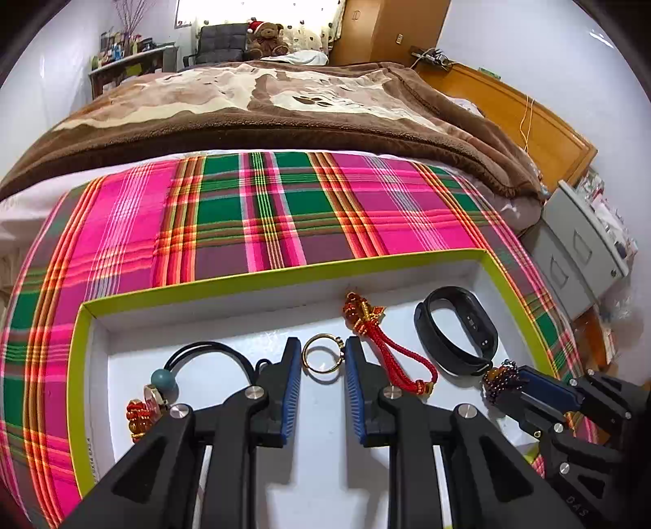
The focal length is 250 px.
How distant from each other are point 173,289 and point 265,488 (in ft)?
0.348

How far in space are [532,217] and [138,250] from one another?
3.130ft

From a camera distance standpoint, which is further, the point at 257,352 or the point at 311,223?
the point at 311,223

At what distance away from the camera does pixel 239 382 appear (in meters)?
0.114

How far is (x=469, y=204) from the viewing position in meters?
0.270

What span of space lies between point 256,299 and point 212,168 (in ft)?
0.558

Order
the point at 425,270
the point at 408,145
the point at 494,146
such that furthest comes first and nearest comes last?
the point at 494,146, the point at 408,145, the point at 425,270

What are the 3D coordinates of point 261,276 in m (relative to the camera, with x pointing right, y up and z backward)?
(-0.029, 0.002, -0.120)

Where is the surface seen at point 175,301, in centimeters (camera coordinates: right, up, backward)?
(-7.3, -1.1, -11.0)

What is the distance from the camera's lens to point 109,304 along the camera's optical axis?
0.311 feet

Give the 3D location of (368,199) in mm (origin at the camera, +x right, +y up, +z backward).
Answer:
(46, 78, -231)

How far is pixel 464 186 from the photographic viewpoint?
11.72 inches

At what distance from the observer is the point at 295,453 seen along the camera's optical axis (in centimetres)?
9.8

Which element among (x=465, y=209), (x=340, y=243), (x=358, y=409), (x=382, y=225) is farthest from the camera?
(x=465, y=209)

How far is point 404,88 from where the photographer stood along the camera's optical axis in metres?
1.024

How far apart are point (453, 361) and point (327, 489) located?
0.330 feet

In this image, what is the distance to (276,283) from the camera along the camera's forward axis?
12.6cm

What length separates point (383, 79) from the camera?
3.612ft

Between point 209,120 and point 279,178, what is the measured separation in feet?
0.747

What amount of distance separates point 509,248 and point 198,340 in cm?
32.3

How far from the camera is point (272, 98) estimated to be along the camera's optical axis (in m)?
0.617

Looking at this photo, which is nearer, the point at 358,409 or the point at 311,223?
the point at 358,409

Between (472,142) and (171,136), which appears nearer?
(171,136)
